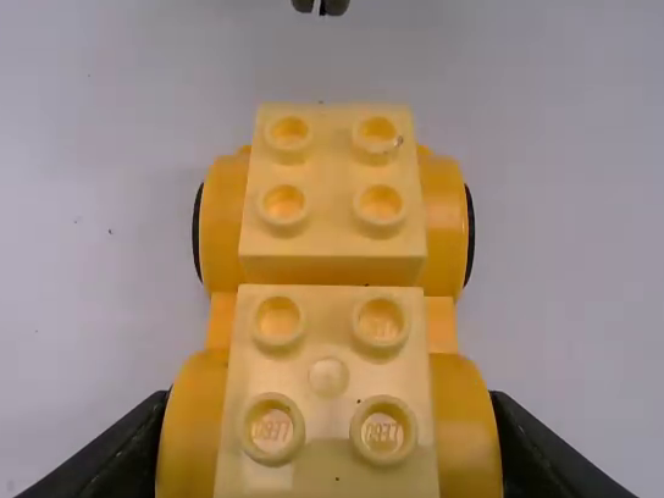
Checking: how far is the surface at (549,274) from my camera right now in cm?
12.4cm
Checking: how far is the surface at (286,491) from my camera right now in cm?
6.6cm
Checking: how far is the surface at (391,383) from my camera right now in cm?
7.3cm
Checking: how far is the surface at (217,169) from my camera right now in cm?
10.2cm
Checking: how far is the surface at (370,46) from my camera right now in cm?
16.5cm
